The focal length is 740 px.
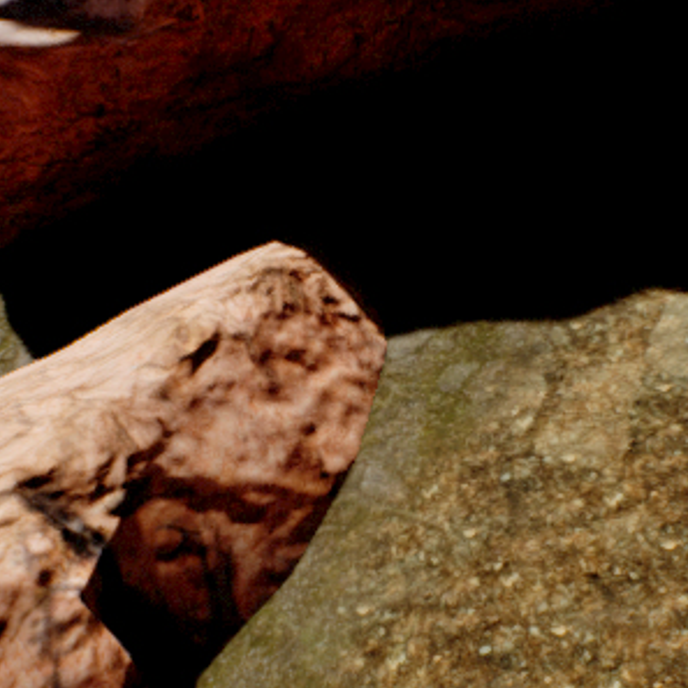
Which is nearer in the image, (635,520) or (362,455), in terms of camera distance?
(635,520)

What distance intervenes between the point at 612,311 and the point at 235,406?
7402 millimetres

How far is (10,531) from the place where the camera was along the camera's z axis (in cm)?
1097

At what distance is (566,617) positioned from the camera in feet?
34.7

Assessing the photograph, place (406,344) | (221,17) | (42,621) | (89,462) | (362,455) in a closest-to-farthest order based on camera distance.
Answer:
(42,621) → (89,462) → (362,455) → (406,344) → (221,17)

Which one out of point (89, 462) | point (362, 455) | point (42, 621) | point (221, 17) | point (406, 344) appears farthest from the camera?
point (221, 17)

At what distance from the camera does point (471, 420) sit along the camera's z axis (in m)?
13.5

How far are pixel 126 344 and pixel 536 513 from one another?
8.22 metres

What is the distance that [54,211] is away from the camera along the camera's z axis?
22.3 metres

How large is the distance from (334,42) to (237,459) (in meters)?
12.5

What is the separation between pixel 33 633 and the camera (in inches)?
397

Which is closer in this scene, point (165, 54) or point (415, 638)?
point (415, 638)

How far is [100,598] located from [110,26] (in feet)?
45.1

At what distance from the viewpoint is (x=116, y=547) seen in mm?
11527

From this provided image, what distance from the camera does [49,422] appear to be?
12832 millimetres

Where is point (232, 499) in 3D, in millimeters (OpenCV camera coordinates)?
(-1871, 2695, 12630)

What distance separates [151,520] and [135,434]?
4.99 ft

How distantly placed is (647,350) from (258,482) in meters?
7.42

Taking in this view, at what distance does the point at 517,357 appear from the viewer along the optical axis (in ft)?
46.3

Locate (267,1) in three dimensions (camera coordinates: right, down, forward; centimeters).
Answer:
(-178, -815, 1854)

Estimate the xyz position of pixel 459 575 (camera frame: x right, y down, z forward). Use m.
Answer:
(1.87, 3.74, 11.55)

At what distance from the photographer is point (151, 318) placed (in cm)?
1525

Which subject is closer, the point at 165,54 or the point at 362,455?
the point at 362,455
